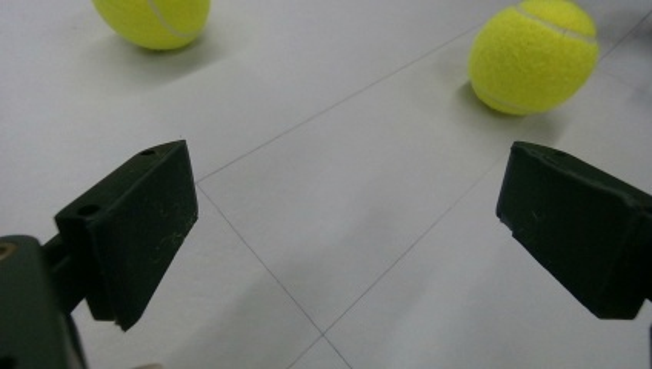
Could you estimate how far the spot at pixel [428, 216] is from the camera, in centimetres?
Around 16.6 centimetres
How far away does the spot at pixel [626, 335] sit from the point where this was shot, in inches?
Around 5.6 inches
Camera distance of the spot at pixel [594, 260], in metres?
Around 0.068 metres
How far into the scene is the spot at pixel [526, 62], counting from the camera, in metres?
Around 0.178 metres
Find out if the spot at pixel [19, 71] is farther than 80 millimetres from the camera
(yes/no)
Yes
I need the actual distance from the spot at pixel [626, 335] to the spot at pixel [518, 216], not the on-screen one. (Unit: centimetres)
Around 11.1 centimetres
